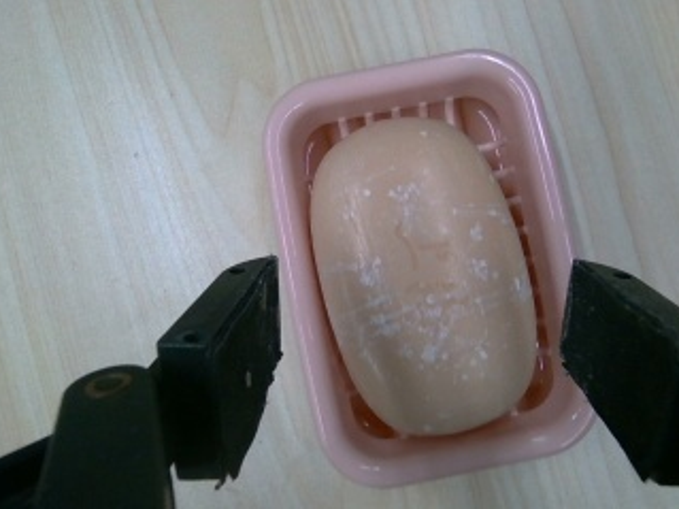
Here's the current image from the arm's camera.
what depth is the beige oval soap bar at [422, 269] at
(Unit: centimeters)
~12.5 centimeters
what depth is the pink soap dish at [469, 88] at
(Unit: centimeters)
~14.1 centimeters
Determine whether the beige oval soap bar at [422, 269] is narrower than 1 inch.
no
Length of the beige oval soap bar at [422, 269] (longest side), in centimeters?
~9.1 centimeters
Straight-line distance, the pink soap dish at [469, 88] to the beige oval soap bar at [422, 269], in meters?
~0.059 meters
